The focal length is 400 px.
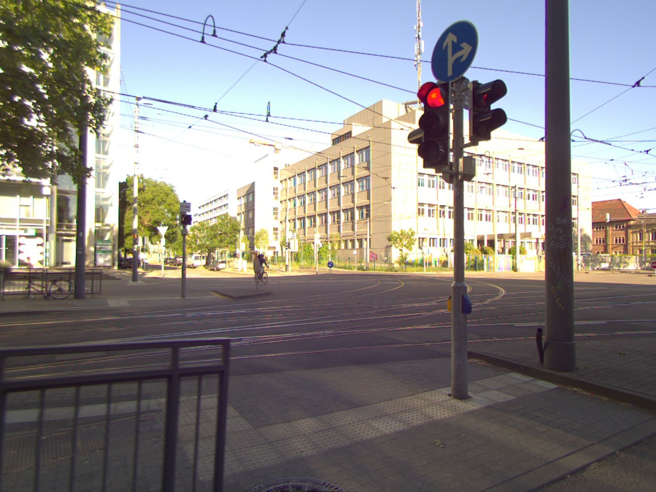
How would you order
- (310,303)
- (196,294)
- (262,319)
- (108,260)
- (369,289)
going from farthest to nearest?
(108,260) → (369,289) → (196,294) → (310,303) → (262,319)

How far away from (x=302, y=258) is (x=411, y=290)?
1952 inches

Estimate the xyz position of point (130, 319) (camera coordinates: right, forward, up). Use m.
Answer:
(-4.55, 9.15, -1.62)

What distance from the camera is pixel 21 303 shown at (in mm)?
11244

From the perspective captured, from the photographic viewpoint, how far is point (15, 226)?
32.2 metres

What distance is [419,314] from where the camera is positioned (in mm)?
10164

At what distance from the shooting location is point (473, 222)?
60708mm

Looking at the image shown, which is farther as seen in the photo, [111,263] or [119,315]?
[111,263]

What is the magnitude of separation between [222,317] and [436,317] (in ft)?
16.8

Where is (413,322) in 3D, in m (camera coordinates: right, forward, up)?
(1.87, 8.91, -1.61)

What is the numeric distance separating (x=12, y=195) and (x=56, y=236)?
596cm

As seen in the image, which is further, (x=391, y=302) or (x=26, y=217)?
(x=26, y=217)

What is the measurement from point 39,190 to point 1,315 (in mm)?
29899

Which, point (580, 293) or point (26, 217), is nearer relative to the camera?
point (580, 293)

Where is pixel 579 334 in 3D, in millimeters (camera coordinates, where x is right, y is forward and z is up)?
(4672, 7646, -1586)

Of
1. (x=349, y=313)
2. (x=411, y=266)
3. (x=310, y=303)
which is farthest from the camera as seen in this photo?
(x=411, y=266)

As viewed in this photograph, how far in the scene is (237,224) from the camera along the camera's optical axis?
53.1 meters

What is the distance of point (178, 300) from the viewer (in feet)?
43.0

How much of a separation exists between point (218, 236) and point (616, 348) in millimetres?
49562

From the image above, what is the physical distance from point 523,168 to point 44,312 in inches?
3310

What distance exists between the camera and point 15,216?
32201 mm

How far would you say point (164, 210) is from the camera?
44.5 metres

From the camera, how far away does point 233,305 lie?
11998mm
